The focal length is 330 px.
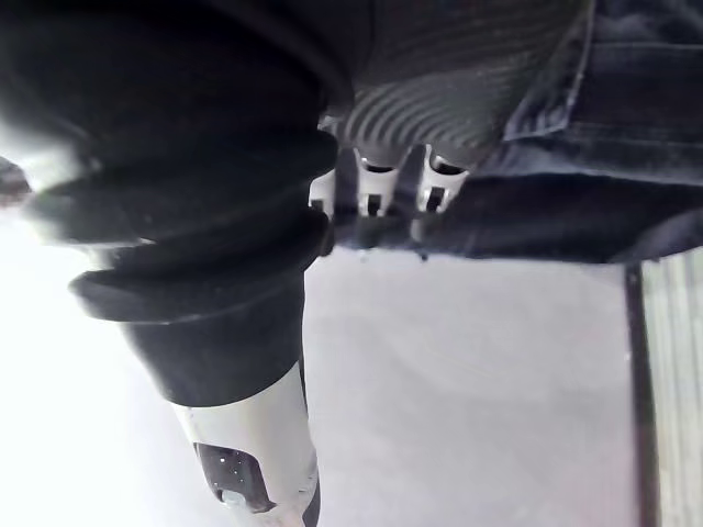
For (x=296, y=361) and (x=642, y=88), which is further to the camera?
(x=642, y=88)

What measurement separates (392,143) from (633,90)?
0.457ft

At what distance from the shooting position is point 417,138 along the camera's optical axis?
7.5 cm

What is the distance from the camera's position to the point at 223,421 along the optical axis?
0.070 meters

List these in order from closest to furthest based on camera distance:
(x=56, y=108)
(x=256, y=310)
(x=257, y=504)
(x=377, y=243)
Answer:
(x=56, y=108) → (x=256, y=310) → (x=257, y=504) → (x=377, y=243)

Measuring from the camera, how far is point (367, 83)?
6.0 cm

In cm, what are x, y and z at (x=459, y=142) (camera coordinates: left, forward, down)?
(-2.7, 7.8, -3.1)

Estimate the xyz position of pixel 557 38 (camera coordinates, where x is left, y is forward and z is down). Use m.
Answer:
(-0.039, 0.060, -0.043)

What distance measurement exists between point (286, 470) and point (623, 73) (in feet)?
0.645

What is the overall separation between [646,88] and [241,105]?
0.182 metres

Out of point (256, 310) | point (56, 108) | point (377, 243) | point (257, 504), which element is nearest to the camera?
point (56, 108)

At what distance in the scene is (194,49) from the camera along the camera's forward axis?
0.039m

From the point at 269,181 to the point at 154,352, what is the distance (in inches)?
1.55

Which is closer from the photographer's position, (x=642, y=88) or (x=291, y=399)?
(x=291, y=399)

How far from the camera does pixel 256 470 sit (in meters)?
0.080

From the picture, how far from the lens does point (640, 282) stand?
912 mm

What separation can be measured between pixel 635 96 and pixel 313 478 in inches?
7.80

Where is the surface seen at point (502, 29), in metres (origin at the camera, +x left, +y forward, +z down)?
(-0.030, 0.062, -0.046)

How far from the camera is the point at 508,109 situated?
0.225 ft

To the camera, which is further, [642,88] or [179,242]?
[642,88]

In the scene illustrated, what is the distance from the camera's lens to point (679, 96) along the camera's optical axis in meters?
0.138

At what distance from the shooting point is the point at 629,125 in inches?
5.84
